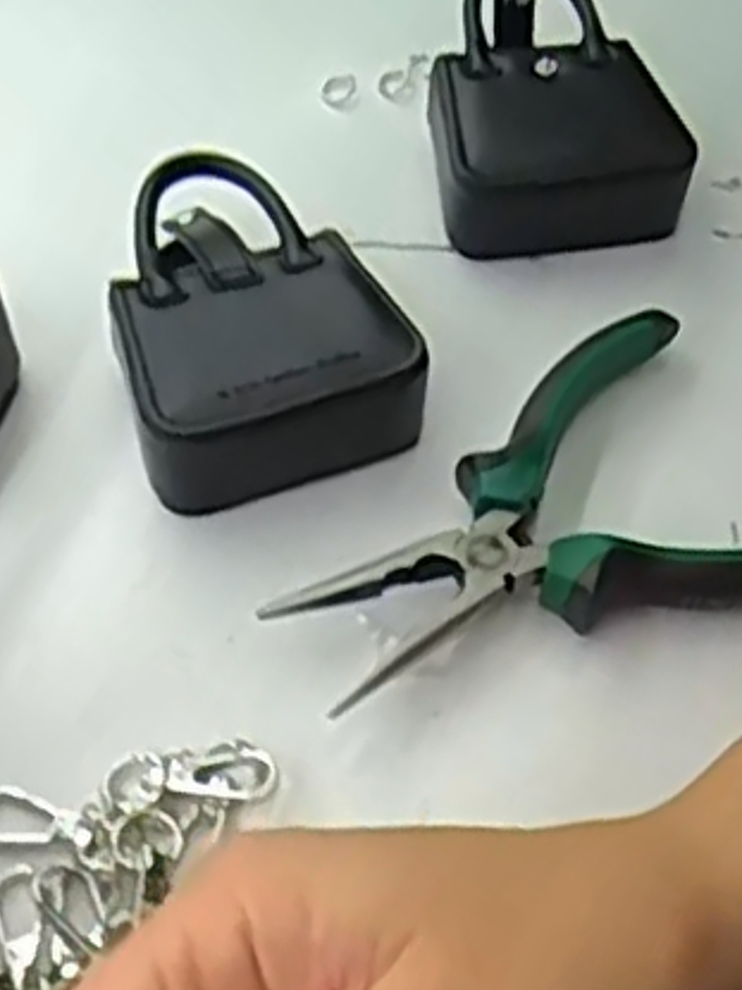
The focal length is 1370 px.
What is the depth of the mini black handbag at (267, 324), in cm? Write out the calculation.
Edges: (203, 151), (203, 515)
Actual size ≈ 10.2 cm
Size in pixels = 515 - 151 = 364 px
Distance from the camera = focal length × actual size / size in pixels = 1370 × 10.2 / 364 = 38.4 cm
